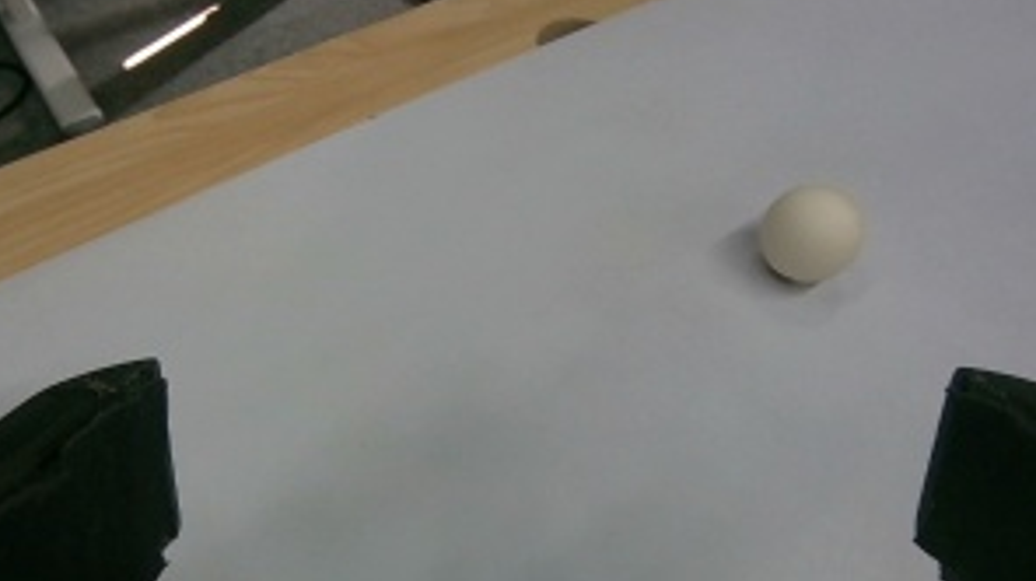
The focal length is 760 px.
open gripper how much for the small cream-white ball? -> 38 mm
